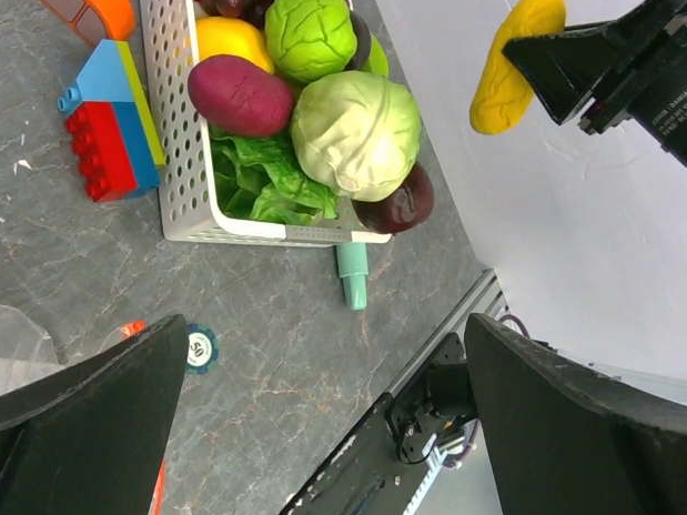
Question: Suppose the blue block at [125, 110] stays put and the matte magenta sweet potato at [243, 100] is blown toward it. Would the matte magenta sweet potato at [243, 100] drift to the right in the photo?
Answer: No

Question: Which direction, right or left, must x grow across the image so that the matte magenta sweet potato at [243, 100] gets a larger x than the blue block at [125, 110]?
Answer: Right

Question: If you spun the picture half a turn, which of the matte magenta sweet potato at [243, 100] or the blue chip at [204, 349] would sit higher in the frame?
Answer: The blue chip

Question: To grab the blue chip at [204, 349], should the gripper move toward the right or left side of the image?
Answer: Left

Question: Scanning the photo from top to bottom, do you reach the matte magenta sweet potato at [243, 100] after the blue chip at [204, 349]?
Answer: No

